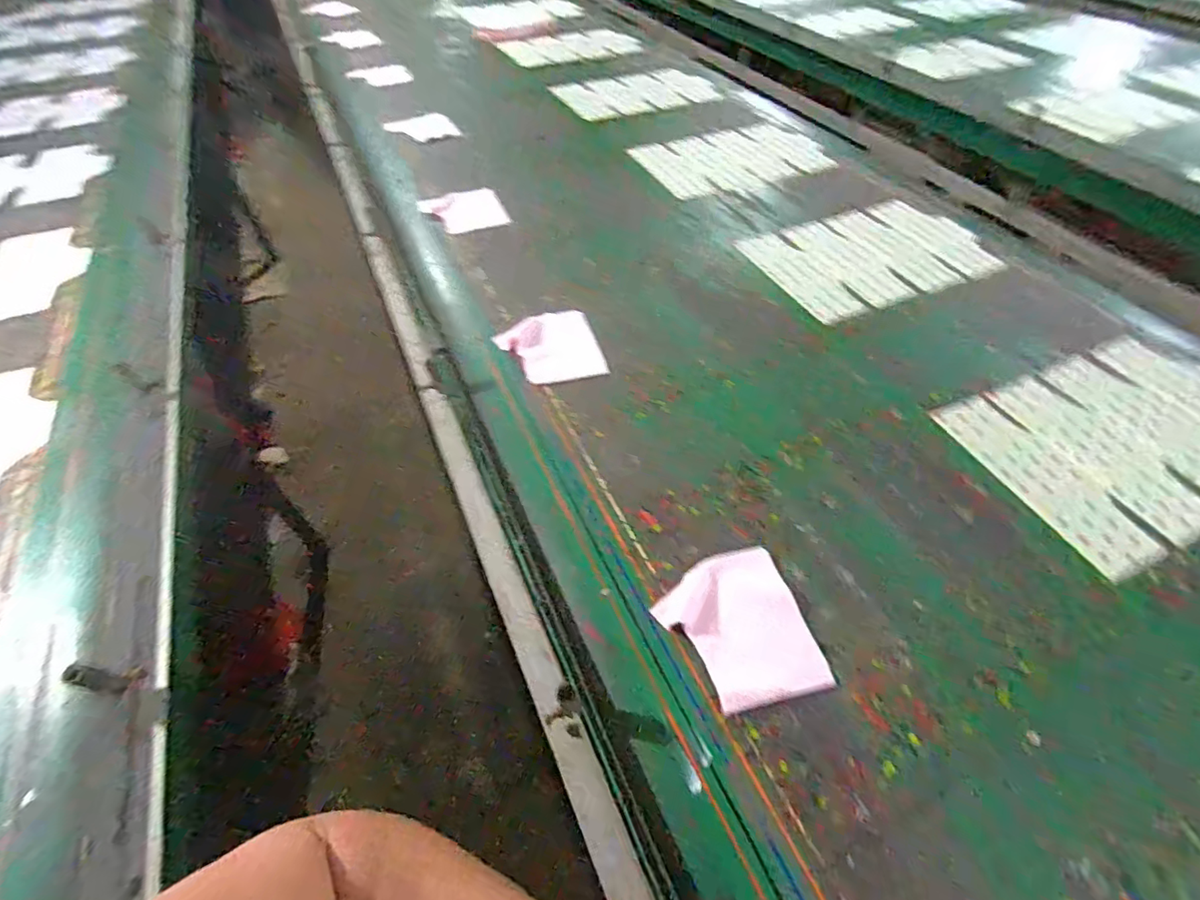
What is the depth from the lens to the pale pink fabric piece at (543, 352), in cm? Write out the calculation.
Edges: (493, 343), (590, 325)
Actual span across the line of sight ≈ 16.3 cm
Span in pixels = sqrt((590 - 493)^2 + (343 - 325)^2) = 99 px
Focal length ≈ 520 px
Depth = focal length * actual span / span in pixels = 520 * 16.3 / 99 = 85.6 cm
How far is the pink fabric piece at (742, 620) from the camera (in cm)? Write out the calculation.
Edges: (701, 560), (782, 701)
Actual span across the line of sight ≈ 18.2 cm
Span in pixels = sqrt((782 - 701)^2 + (701 - 560)^2) = 163 px
Depth = focal length * actual span / span in pixels = 520 * 18.2 / 163 = 58.1 cm
